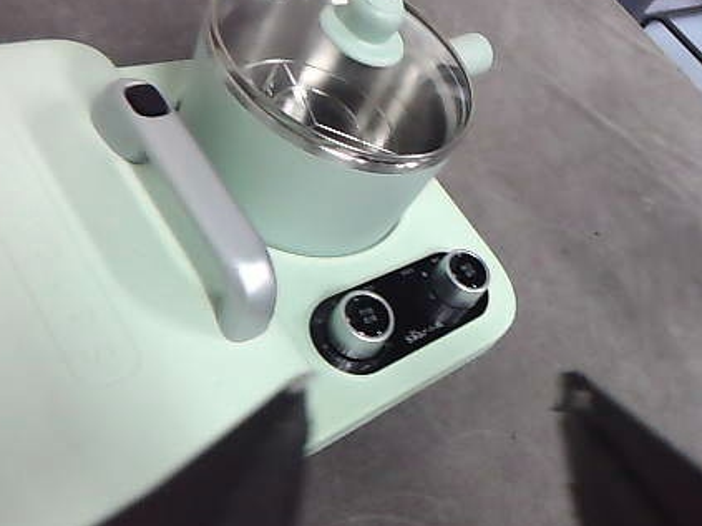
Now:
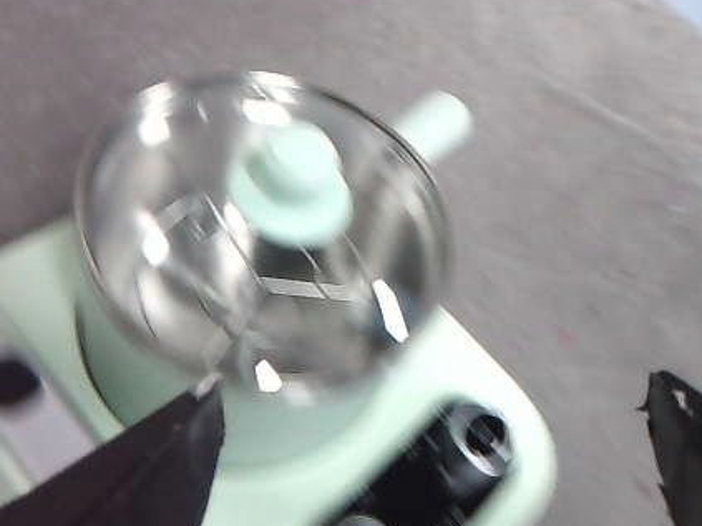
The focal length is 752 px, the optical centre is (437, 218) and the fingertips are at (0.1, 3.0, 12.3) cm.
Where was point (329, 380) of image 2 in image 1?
[366, 155]
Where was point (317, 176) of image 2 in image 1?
[392, 15]
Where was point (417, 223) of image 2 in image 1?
[445, 105]
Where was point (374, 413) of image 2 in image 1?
[379, 241]
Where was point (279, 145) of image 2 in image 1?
out of view
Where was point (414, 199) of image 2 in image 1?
[446, 90]
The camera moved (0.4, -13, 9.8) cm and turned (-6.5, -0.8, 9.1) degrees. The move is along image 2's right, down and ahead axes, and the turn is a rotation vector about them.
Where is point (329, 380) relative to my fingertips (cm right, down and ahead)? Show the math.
Same point in image 1: (366, 155)
Lens distortion: small
Corrected for the turn = (366, 155) rotated by (6.5, 0.8, -9.1) degrees = (360, 80)
Parallax in y = 80 - 380 = -300 px
Pixels from centre = 80 - 218 = -138 px
Depth = (focal length · move down - pixels from centre · move ahead) / parallax = (752 · (-13) - (-138) · 9.8) / (-300) = (-9776 - (-1352.4)) / (-300) = -8423.6 / (-300) = 28.1 cm
Right of the camera = (x - centre x) · depth / focal length = (329 - 437) · 28.1 / 752 = -4.0 cm
Down from the camera = (y - centre y) · depth / focal length = (380 - 218) · 28.1 / 752 = 6.1 cm
From the fingertips = (right, down, depth) - fingertips = (-4.0, 6.1, 28.1) - (0.1, 3.0, 12.3) = (-4.1, 3.1, 15.8) cm
Is that point where the fingertips would close? no
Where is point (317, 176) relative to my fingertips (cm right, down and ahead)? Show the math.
Same point in image 1: (392, 15)
Lens distortion: small
Corrected for the turn = (392, 15) rotated by (6.5, 0.8, -9.1) degrees = (361, -70)
Parallax in y = -70 - 176 = -246 px
Pixels from centre = -70 - 218 = -288 px
Depth = (focal length · move down - pixels from centre · move ahead) / parallax = (752 · (-13) - (-288) · 9.8) / (-246) = (-9776 - (-2822.4)) / (-246) = -6953.6 / (-246) = 28.3 cm
Right of the camera = (x - centre x) · depth / focal length = (317 - 437) · 28.3 / 752 = -4.5 cm
Down from the camera = (y - centre y) · depth / focal length = (176 - 218) · 28.3 / 752 = -1.6 cm
From the fingertips = (right, down, depth) - fingertips = (-4.5, -1.6, 28.3) - (0.1, 3.0, 12.3) = (-4.6, -4.6, 16.0) cm
Is that point where the fingertips would close? no
